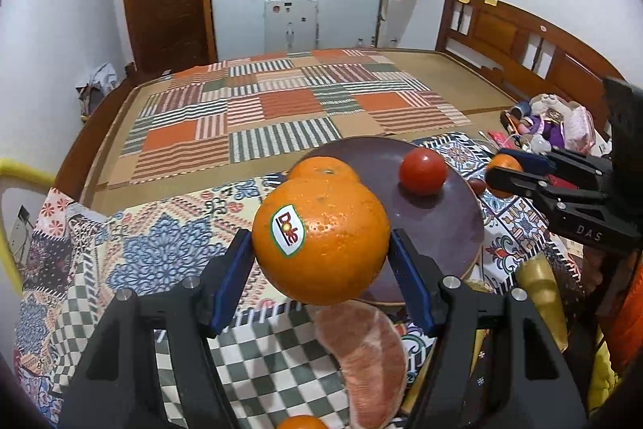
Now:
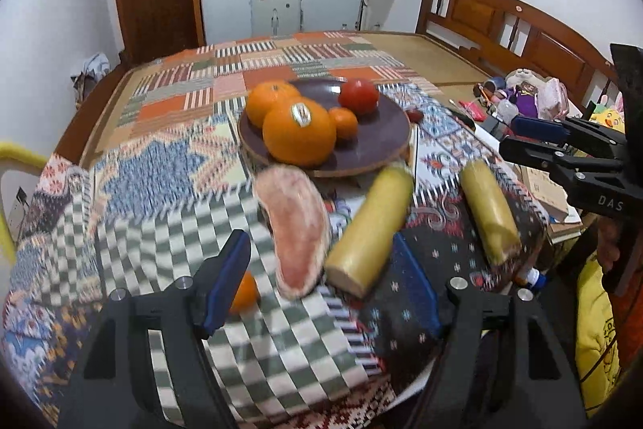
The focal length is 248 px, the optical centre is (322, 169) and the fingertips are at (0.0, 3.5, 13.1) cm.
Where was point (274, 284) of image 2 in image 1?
[346, 424]
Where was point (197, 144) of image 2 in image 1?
[220, 228]
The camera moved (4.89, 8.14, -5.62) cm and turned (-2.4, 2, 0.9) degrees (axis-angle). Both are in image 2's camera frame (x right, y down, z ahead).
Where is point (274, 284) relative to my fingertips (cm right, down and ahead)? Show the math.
Same point in image 1: (346, 424)
Lens distortion: too large to triangulate
Estimated depth ≈ 16.3 cm
Right of the camera ≈ -3.5 cm
Down from the camera ≈ 8.3 cm
From the fingertips = (right, down, depth) − fingertips = (-3.5, 8.3, 16.3) − (0.0, 3.5, 13.1) = (-3.5, 4.8, 3.2) cm
If I closed now, would that point be between the fingertips? no
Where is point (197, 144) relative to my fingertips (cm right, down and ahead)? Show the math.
Same point in image 1: (220, 228)
Lens distortion: too large to triangulate
Estimated depth ≈ 27.5 cm
Right of the camera ≈ -15.3 cm
Down from the camera ≈ -3.1 cm
From the fingertips = (right, down, depth) − fingertips = (-15.3, -3.1, 27.5) − (0.0, 3.5, 13.1) = (-15.3, -6.6, 14.4) cm
If I closed now, would that point be between the fingertips? no
